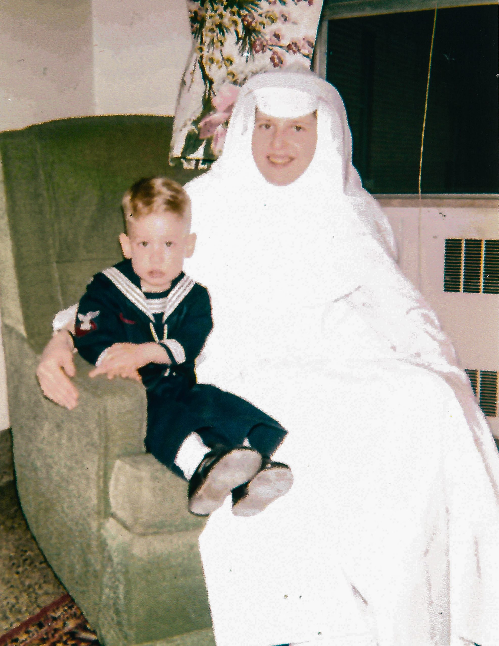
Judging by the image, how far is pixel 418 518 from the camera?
4.08 ft

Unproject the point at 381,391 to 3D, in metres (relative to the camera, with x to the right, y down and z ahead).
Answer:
(0.28, 0.15, 1.32)

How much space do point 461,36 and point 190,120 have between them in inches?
269

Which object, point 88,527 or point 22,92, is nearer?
point 88,527

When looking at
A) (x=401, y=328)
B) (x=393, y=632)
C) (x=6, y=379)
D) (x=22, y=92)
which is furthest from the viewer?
(x=22, y=92)

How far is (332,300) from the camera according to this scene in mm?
1565

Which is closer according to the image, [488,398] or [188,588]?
[188,588]

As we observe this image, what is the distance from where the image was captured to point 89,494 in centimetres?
134

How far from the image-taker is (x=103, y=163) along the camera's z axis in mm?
1801

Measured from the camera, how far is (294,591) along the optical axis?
1303mm

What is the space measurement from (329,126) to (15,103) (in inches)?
46.4

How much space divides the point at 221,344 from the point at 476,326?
1.12m

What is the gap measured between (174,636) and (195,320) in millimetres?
707

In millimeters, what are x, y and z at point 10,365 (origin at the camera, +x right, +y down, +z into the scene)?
(-678, 121, 1731)

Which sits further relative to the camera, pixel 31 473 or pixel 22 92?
pixel 22 92

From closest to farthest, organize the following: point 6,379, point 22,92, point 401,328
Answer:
point 401,328
point 6,379
point 22,92

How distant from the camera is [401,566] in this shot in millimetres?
1221

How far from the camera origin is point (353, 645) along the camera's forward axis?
1289 millimetres

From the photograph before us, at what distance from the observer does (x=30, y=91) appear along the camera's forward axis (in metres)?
2.18

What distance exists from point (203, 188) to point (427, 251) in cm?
102

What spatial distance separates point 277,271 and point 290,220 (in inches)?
5.5

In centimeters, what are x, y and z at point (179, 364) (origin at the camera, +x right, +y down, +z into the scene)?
(-16, 10, 143)

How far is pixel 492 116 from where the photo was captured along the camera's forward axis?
4.79 m
